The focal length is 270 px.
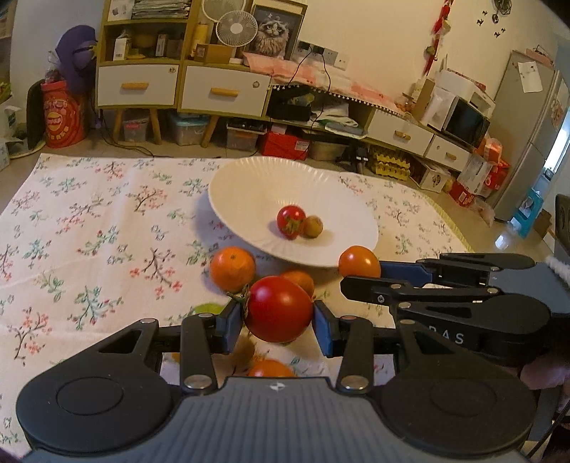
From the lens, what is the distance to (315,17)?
3.227 feet

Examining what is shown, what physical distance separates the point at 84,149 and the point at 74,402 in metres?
1.336

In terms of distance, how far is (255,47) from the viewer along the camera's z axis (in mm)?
1054

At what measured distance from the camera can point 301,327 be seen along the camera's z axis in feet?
0.444

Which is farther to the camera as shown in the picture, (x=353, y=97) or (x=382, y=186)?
(x=353, y=97)

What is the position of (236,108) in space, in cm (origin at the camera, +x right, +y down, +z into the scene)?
(-17.9, -59.2, 104.5)

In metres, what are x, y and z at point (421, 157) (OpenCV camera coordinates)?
(0.898, -0.538, 1.417)

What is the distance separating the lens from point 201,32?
87.1 cm

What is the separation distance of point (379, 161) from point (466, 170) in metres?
0.801

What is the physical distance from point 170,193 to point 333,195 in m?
0.228

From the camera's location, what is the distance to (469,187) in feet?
5.032

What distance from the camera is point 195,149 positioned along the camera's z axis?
3.727 feet

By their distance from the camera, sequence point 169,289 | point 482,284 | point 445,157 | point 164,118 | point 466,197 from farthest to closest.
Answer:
point 466,197, point 445,157, point 164,118, point 169,289, point 482,284

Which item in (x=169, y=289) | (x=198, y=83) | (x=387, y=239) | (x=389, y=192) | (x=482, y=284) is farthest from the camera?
(x=198, y=83)

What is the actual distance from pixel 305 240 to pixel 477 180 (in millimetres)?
1889

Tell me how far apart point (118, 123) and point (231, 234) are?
1099 mm

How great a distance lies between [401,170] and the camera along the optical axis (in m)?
1.466

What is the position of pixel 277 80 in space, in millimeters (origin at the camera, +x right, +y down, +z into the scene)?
(3, -703, 990)

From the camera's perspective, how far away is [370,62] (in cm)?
120.3

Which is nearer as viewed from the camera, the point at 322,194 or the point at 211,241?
the point at 211,241

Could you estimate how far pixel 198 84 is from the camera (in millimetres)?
931

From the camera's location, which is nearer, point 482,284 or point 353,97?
point 482,284

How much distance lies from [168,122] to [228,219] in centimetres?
109.2
